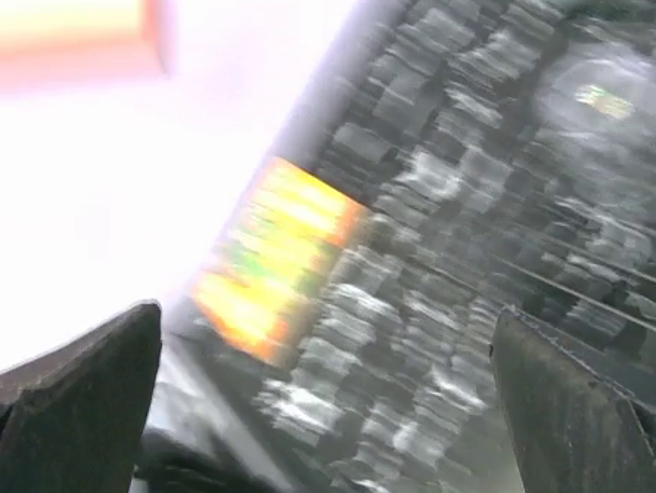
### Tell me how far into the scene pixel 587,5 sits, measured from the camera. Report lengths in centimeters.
53.6 cm

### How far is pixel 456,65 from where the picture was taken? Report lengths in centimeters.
64.9 cm

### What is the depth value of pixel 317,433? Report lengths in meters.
0.566 m

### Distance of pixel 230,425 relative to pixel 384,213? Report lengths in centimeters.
29.4 cm

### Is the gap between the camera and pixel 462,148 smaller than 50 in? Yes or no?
yes

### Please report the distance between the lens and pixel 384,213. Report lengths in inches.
24.8 in

